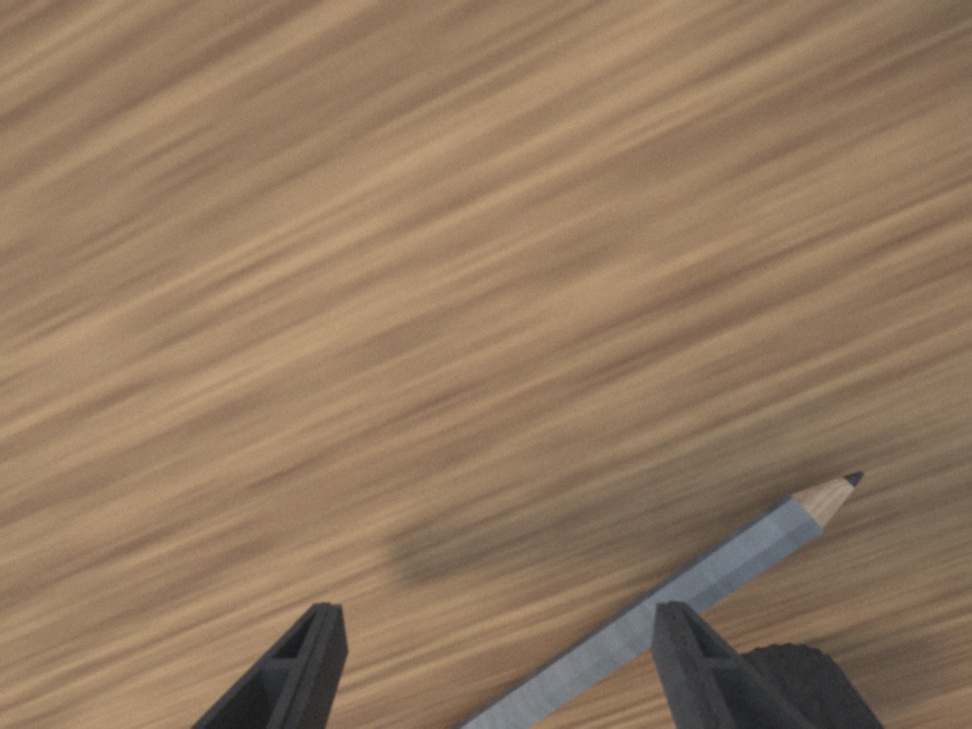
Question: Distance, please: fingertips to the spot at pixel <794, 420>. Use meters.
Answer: 0.074

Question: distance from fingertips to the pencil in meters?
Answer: 0.042

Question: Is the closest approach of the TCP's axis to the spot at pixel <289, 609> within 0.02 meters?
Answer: Nope

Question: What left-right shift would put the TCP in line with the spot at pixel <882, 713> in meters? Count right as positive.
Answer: 0.104

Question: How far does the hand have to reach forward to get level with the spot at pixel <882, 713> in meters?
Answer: 0.020

